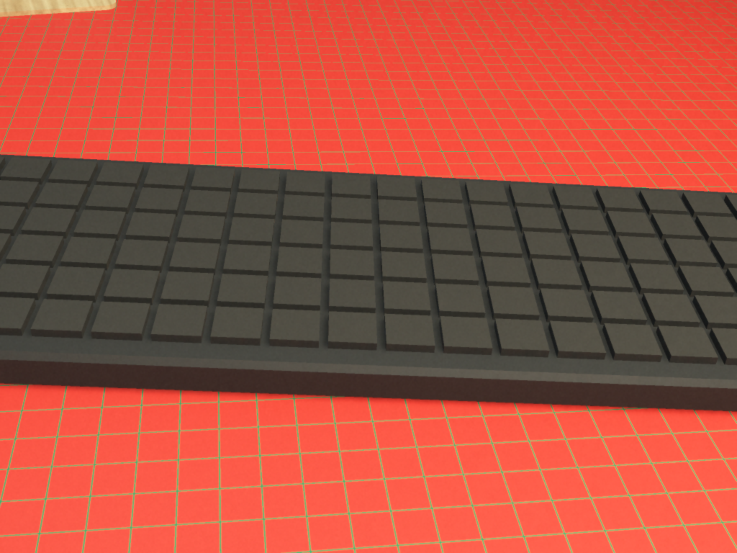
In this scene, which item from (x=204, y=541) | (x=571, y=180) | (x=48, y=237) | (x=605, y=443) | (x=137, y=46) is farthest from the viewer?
(x=137, y=46)

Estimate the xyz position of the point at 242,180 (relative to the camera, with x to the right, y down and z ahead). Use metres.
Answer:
(-0.052, -0.040, 0.379)

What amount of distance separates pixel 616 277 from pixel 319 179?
0.417 feet

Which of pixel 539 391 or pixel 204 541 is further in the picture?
pixel 539 391

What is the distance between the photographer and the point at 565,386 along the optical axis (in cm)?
29.9

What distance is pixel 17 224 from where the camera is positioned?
1.126ft

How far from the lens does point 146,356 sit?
291 mm

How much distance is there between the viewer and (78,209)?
0.356 m

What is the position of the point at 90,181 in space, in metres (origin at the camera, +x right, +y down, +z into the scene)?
(-0.113, -0.038, 0.373)

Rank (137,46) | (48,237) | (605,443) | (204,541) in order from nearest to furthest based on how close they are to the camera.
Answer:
1. (204,541)
2. (605,443)
3. (48,237)
4. (137,46)

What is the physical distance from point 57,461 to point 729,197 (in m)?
0.291

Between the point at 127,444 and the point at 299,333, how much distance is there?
64 millimetres

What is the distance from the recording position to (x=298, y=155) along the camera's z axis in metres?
0.435

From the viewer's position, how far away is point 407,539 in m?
0.257

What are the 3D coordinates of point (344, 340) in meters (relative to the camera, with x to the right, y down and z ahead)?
(-0.008, 0.021, 0.299)

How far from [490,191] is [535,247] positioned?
4.3 centimetres

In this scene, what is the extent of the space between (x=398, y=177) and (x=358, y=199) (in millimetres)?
27

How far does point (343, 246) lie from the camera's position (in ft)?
1.133

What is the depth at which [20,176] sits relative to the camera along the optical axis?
0.369m

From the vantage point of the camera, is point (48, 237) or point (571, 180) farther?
point (571, 180)

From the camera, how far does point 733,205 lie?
1.283 feet

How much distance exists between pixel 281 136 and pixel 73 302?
173 mm
